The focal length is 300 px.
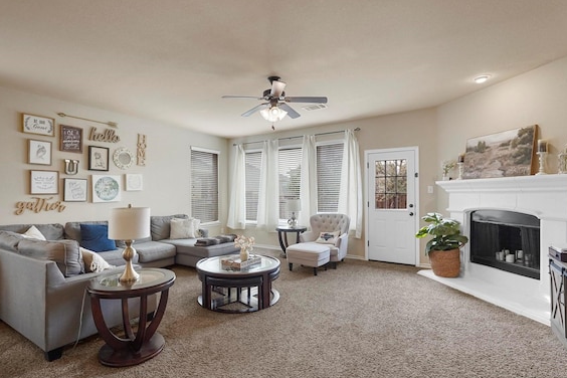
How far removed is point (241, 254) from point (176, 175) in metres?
3.24

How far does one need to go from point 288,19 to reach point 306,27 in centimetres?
20

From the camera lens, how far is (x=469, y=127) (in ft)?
14.7

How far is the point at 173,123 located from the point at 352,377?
5284 millimetres

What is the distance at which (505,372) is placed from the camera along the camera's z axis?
7.33 ft

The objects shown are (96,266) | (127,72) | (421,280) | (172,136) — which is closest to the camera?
(96,266)

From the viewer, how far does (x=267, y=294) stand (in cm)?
340

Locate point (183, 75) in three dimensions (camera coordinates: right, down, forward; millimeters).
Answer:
(-1197, -1350, 3566)

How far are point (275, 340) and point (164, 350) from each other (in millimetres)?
936

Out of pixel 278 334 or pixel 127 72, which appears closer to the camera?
pixel 278 334

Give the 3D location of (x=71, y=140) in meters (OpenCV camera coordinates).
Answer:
(-3.25, -0.75, 4.52)

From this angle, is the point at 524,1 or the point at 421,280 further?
the point at 421,280

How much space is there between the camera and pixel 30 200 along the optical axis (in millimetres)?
4089

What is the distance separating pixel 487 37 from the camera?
2848 mm

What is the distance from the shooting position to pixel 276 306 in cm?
344

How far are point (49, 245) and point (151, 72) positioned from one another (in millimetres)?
2134

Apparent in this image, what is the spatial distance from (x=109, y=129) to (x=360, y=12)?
4.45 meters

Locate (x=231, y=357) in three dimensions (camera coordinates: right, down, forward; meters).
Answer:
(-0.41, 1.33, 2.37)

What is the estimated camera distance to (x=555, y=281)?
285 cm

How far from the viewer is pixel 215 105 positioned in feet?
15.5

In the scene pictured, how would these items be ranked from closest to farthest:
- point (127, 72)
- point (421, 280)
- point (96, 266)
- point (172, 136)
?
point (96, 266)
point (127, 72)
point (421, 280)
point (172, 136)

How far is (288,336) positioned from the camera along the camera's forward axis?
8.96 feet

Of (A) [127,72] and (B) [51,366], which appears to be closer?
(B) [51,366]
